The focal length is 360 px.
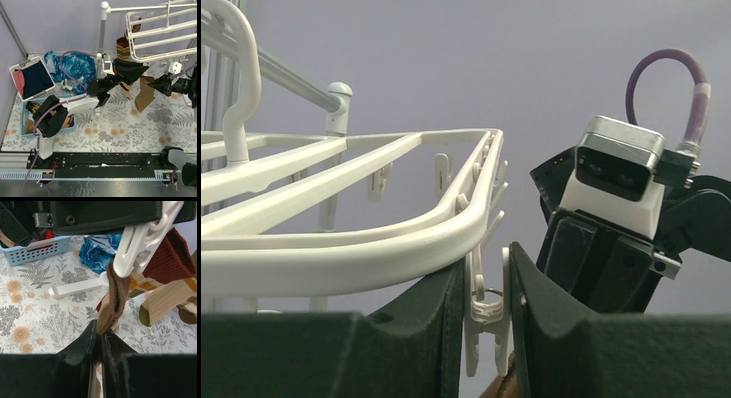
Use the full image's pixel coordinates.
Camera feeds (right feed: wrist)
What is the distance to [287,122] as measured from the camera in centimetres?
66.0

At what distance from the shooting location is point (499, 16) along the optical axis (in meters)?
0.624

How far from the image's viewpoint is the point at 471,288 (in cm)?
12.0

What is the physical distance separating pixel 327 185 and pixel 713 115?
2.175 ft

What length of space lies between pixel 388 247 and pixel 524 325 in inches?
1.60

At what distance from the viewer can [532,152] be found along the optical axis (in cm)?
62.0

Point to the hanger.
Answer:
[390, 249]

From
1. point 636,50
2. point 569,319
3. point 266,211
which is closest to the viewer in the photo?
point 569,319

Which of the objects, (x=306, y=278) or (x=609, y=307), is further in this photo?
(x=609, y=307)

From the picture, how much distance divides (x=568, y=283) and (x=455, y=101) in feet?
1.594

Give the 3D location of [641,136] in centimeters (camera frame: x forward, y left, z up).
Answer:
(18.7, -9.6, 3.4)

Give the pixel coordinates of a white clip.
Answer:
(486, 311)

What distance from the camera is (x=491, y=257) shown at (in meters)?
0.635

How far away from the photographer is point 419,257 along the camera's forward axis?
0.099 meters

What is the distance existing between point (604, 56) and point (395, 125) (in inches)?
15.29

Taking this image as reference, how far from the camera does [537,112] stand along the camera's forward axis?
61.9 centimetres

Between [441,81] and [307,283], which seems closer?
[307,283]

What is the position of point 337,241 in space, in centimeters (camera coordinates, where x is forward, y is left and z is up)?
(9.8, 3.4, -1.1)

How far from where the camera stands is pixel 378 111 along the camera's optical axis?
645mm
